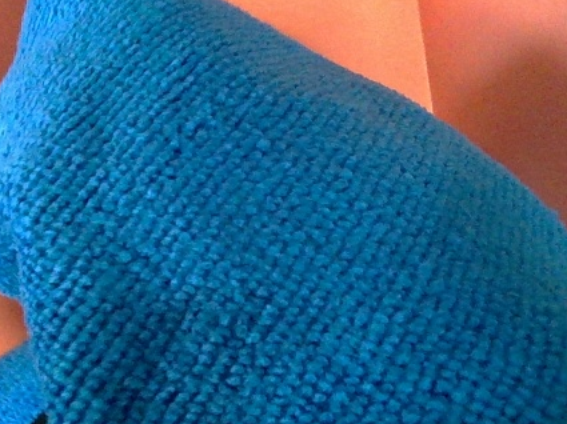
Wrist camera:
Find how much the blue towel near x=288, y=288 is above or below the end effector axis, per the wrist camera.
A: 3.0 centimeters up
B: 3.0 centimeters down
A
